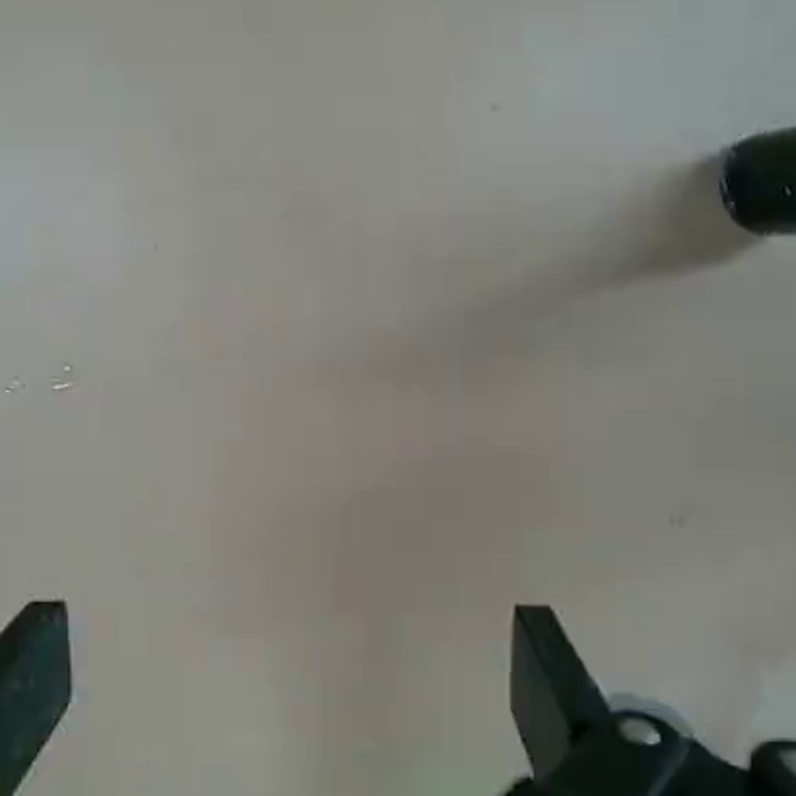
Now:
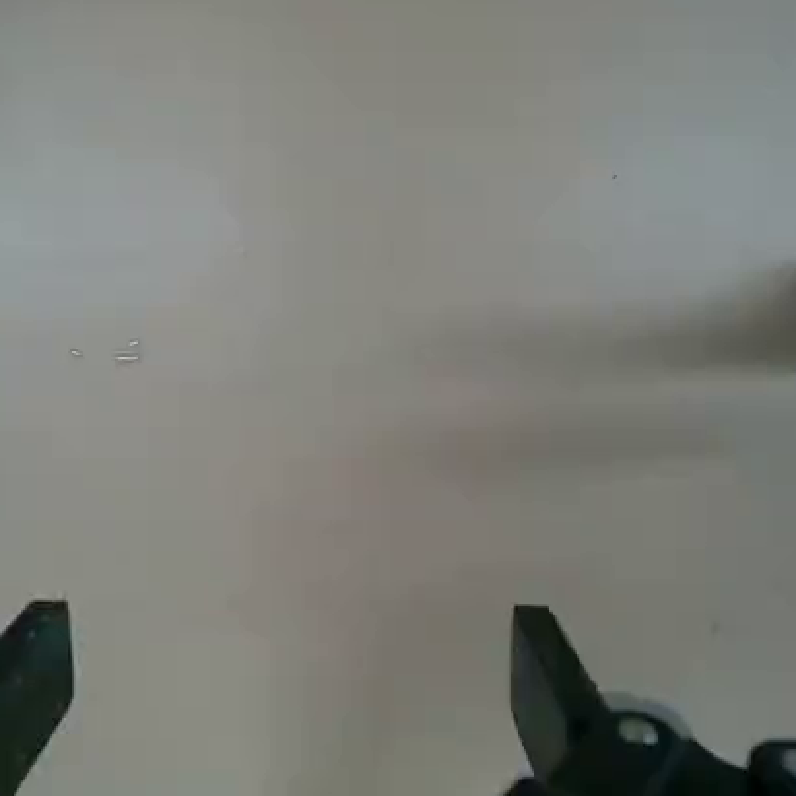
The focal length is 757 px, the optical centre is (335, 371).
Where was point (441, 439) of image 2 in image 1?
[386, 399]
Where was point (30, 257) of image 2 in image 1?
out of view
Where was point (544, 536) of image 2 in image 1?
[501, 470]
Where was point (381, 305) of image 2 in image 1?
[302, 282]
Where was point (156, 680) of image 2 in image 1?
[160, 685]
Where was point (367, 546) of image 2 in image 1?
[336, 515]
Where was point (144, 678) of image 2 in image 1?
[149, 686]
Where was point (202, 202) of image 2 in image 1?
[103, 215]
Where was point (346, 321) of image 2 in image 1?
[271, 304]
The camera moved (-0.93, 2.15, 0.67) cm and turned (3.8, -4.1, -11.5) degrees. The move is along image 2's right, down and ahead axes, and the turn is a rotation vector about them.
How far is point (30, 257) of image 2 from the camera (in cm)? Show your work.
Match in image 1: out of view, so can't triangulate
Depth by eye: about 59.4 cm
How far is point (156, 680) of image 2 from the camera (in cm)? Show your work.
Match in image 1: (160, 685)
Lens distortion: small
Corrected for the turn = (160, 685) rotated by (-3.8, 4.1, 11.5) degrees = (147, 702)
Disparity in y = 702 - 680 = 22 px
Pixels from centre = 702 - 371 = 331 px
Depth = (focal length * move down - pixels from centre * move ahead) / disparity = (757 * 2.15 - 331 * 0.67) / 22 = (1627.55 - 221.77) / 22 = 1405.78 / 22 = 63.9 cm
